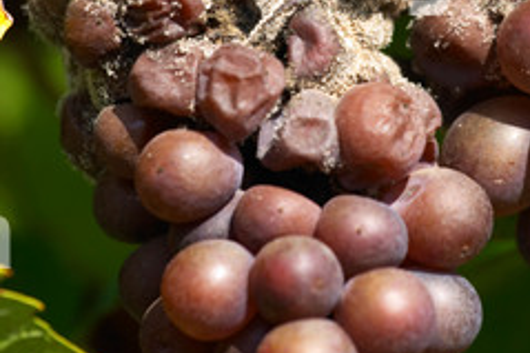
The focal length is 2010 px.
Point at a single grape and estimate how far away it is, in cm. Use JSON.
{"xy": [500, 152], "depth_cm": 25.4}
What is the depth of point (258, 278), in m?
0.23
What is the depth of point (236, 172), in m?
0.24
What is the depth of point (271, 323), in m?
0.24
